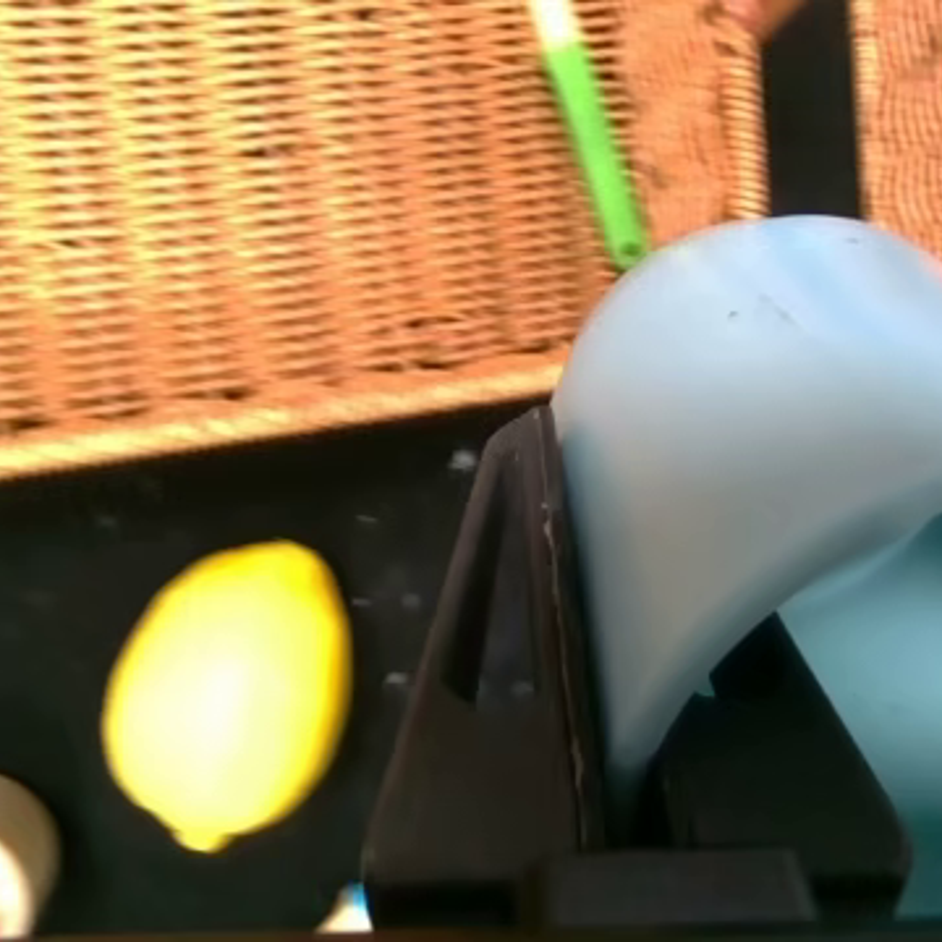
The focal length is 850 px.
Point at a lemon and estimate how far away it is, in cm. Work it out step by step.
Location: (234, 671)
Endpoints: (130, 797), (337, 590)
Size in the image = √((337 − 130)² + (797 − 590)²) = 293 px
Actual size ≈ 8.0 cm
Depth = focal length × actual size ÷ size in the image = 850 × 8.0 ÷ 293 = 23.2 cm
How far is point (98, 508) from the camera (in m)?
0.267
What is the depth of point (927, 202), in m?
0.303
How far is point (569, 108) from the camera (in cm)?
28.4
